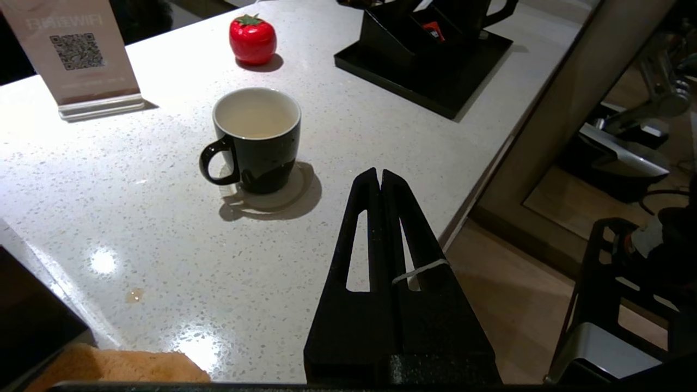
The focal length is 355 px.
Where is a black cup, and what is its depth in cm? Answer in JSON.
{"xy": [255, 143], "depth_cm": 34.8}
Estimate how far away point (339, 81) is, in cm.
59.7
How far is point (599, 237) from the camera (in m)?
0.520
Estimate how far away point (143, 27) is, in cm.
81.4
